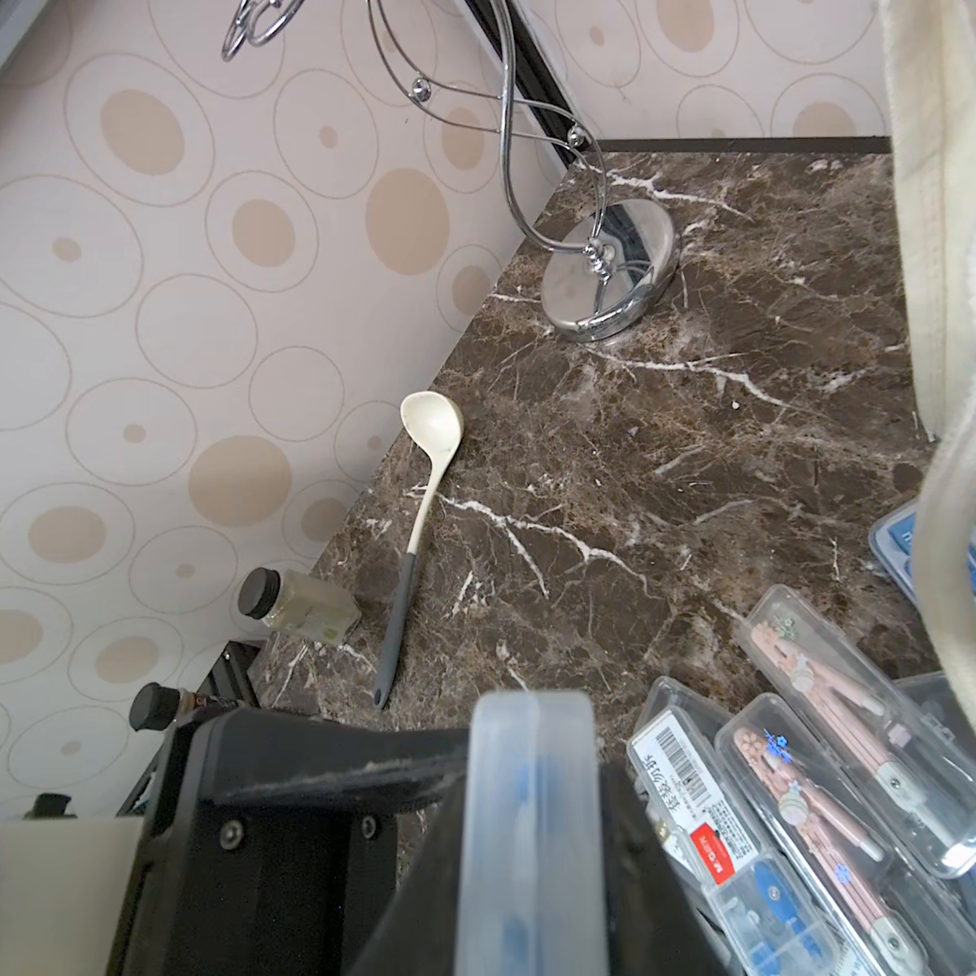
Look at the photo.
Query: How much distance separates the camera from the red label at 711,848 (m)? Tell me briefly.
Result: The depth of the red label at 711,848 is 0.278m.
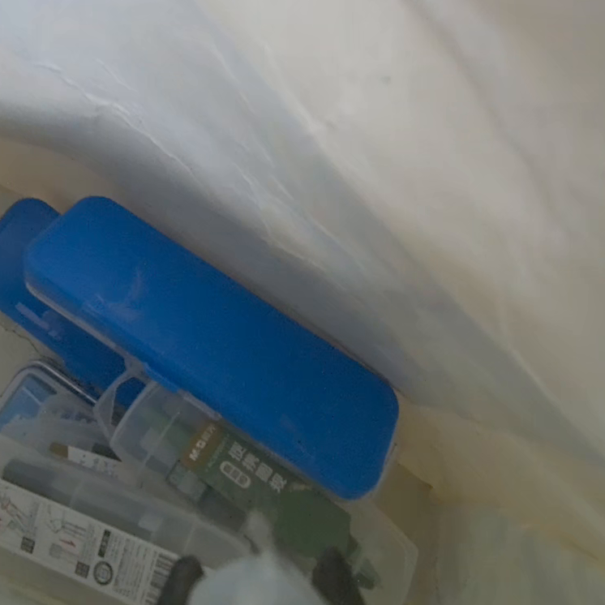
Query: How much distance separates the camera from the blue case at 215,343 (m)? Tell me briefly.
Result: The depth of the blue case at 215,343 is 0.212m.
